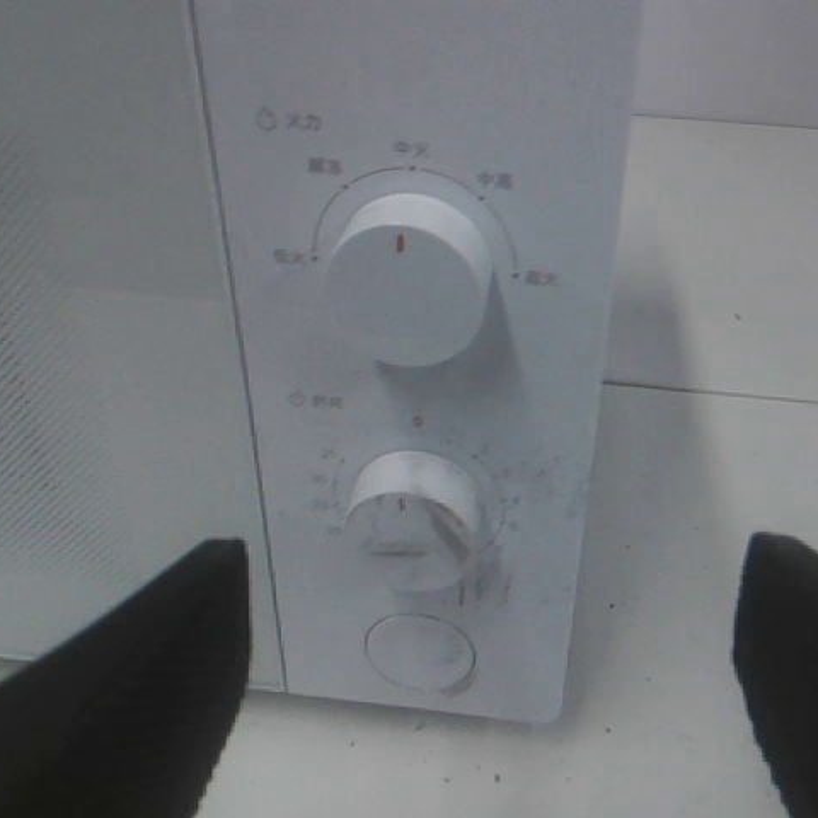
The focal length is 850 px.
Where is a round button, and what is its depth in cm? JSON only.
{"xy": [421, 651], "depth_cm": 27.5}
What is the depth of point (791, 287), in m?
0.643
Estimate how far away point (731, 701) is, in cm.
32.3
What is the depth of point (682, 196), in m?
0.803
